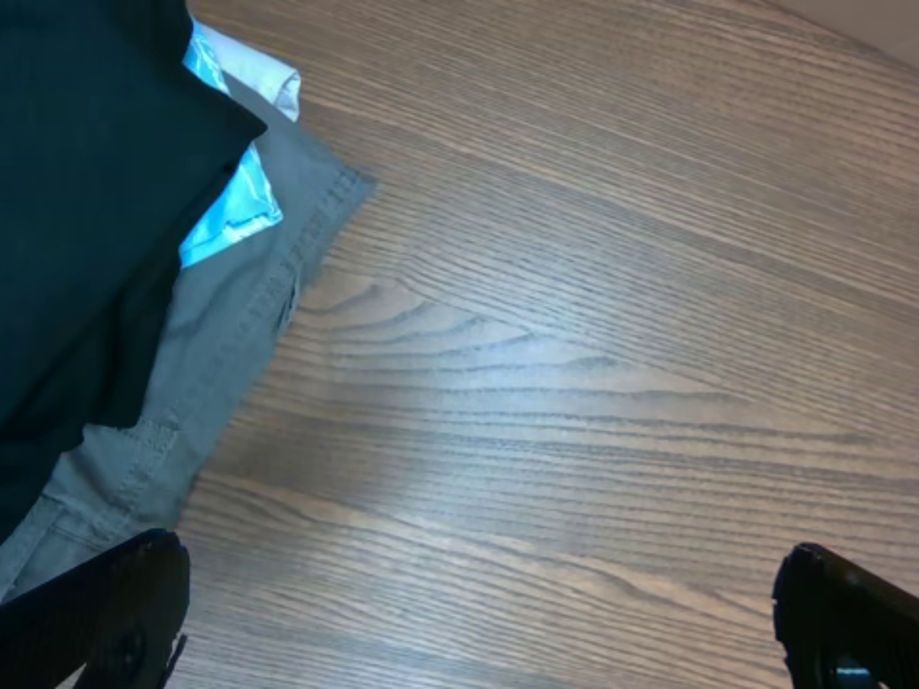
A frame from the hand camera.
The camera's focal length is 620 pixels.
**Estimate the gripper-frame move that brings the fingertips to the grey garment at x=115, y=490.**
Left 6.3 inches, down 3.9 inches, forward 5.5 inches

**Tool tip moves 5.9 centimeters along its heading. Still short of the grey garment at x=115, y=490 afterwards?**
Yes

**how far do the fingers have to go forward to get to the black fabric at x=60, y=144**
5.9 inches

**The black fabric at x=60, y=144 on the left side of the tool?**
Yes

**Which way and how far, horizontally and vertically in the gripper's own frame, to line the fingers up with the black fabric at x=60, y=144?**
Left 5.8 inches, up 1.6 inches

